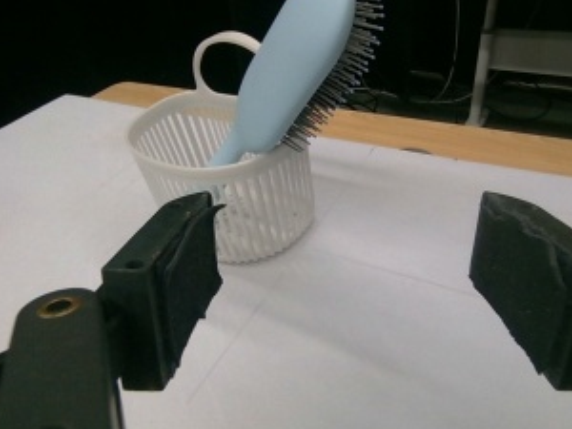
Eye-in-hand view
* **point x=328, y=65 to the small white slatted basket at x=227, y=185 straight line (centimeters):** 9.6
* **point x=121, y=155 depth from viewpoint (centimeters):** 48.1
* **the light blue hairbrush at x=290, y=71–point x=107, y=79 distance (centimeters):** 146.0
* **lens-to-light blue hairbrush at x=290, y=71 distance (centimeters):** 21.8
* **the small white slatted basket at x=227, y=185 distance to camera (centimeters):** 25.8
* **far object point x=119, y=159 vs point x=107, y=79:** point x=107, y=79
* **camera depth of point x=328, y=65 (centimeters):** 20.5
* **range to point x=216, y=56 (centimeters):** 161.9
